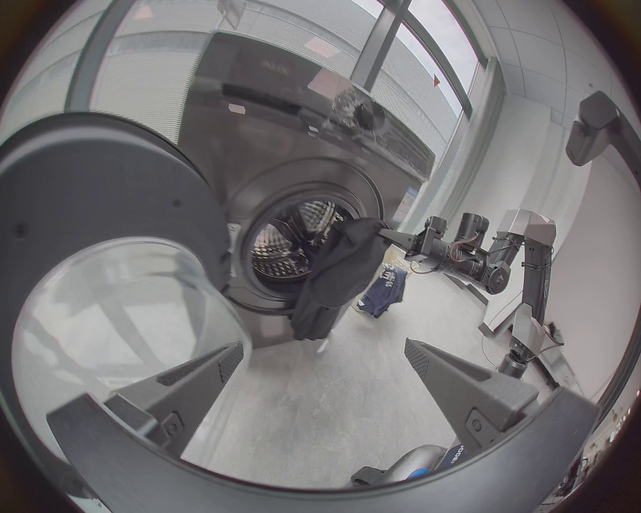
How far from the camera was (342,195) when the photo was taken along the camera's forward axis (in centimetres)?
36.8

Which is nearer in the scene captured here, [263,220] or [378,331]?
[263,220]

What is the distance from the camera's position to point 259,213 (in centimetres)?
31.2

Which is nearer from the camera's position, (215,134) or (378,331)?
(215,134)

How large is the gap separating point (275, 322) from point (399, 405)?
26.43 inches

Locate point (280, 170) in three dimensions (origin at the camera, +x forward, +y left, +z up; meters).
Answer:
(0.277, 0.072, 0.147)

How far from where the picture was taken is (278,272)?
56.8 centimetres

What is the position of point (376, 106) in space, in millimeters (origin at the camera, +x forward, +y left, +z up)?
(253, -100, 277)

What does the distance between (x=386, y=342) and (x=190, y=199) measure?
1045 millimetres

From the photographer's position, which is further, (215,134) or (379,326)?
(379,326)

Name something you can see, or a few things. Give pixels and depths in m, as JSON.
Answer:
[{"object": "black garment", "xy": [341, 267], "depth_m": 0.358}]

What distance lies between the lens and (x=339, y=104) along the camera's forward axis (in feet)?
0.769

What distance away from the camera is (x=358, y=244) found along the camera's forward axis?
33.8 centimetres

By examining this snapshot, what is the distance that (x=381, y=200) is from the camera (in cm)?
42.5

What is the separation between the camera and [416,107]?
1.015 meters

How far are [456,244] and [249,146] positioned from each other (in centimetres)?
39.9

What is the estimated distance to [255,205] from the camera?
0.985ft

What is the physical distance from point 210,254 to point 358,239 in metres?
0.257
